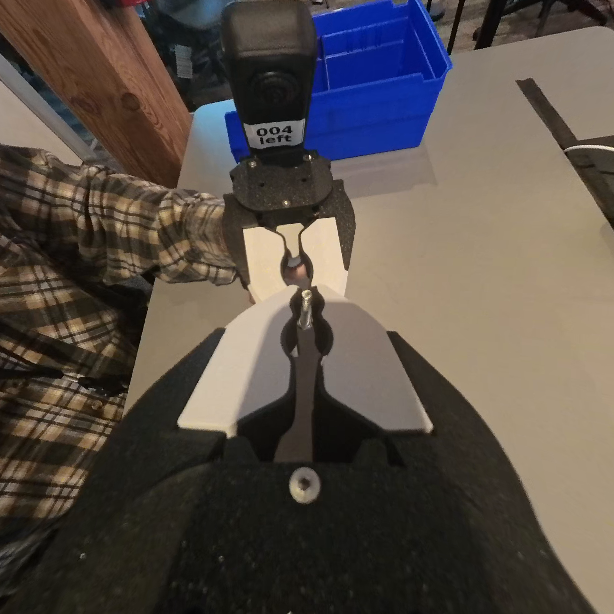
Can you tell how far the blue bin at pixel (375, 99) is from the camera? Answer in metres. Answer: The depth is 0.324 metres.
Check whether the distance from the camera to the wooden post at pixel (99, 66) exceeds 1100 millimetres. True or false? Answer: false
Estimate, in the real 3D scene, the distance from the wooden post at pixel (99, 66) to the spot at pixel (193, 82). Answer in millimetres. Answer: Around 2056 millimetres, point to point.
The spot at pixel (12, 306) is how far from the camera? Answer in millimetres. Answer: 286 millimetres.
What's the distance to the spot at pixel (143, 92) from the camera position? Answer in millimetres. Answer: 550 millimetres or so.
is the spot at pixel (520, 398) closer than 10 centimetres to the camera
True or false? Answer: false
